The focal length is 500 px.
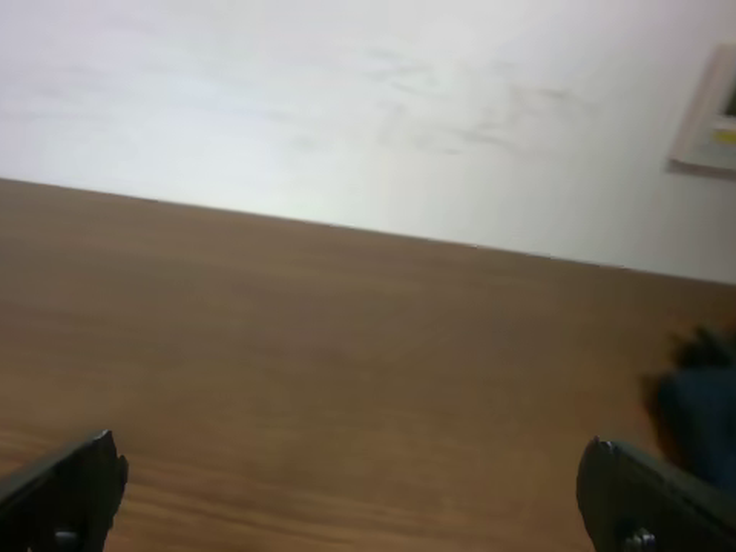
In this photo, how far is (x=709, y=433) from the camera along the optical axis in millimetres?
349

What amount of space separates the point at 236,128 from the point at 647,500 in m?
0.581

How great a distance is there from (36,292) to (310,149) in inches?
12.74

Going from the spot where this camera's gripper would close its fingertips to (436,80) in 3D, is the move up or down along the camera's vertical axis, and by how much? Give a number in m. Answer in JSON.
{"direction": "up", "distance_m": 0.248}

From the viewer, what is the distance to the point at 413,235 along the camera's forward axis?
634 millimetres

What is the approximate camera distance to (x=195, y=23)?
1.741 ft

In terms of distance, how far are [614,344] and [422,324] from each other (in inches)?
7.29

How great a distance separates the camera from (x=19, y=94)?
56.8 centimetres

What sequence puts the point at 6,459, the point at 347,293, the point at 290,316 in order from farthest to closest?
the point at 347,293 → the point at 290,316 → the point at 6,459

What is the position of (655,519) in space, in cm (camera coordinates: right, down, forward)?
(4.3, 3.6, 7.5)

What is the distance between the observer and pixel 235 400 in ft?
1.121

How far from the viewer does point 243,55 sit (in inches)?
21.41

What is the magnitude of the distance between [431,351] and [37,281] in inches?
13.94

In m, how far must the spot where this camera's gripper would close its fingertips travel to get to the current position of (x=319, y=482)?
0.220

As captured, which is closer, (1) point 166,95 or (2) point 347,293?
(2) point 347,293

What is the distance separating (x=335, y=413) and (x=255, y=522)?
0.315 ft

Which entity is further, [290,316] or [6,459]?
[290,316]

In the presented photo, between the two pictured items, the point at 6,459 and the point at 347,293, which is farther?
the point at 347,293

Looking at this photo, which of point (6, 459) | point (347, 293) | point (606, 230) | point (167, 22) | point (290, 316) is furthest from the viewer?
point (606, 230)

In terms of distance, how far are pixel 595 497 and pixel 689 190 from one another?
601 millimetres

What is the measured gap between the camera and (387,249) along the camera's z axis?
59.3cm

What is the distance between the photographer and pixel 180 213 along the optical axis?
0.595 metres

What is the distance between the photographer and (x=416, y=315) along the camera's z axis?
475mm

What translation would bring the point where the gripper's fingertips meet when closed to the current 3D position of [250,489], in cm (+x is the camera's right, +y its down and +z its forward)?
(-6.4, 8.9, 18.8)

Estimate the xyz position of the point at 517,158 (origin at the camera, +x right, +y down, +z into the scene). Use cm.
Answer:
(17.1, -13.5, 57.6)

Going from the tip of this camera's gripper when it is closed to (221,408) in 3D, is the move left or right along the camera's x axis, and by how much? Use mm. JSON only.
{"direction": "left", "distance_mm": 96}

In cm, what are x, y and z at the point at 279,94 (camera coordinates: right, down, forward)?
(-10.1, -20.7, 56.2)
